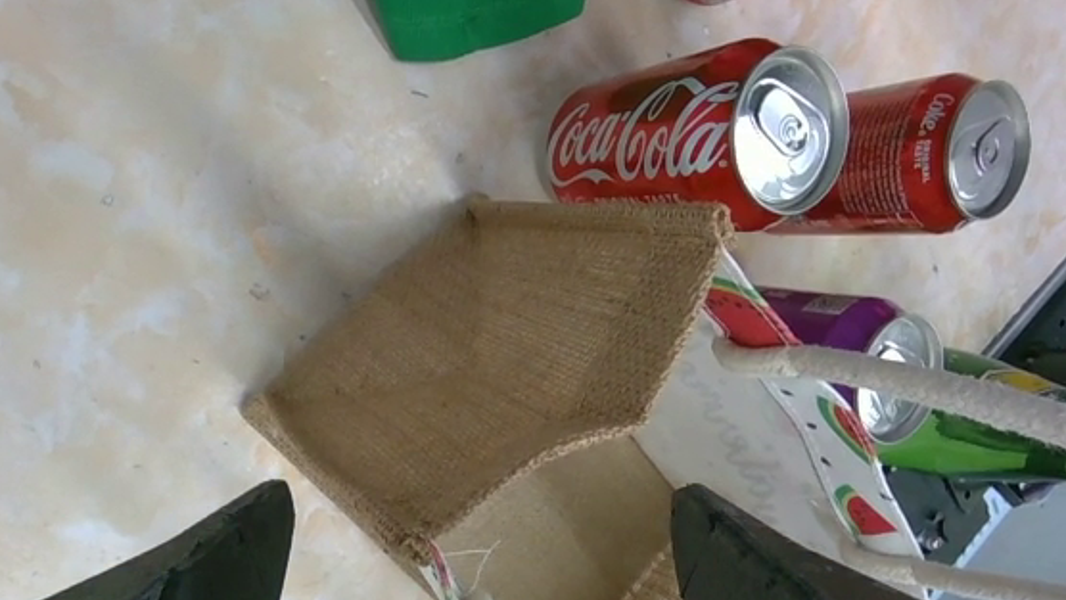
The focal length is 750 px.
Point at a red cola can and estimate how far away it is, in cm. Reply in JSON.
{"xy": [938, 156], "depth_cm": 29.1}
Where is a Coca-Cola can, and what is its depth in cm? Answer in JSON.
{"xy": [739, 123], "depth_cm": 24.0}
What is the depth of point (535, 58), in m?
0.327
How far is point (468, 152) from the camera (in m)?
0.322
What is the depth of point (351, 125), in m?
0.298
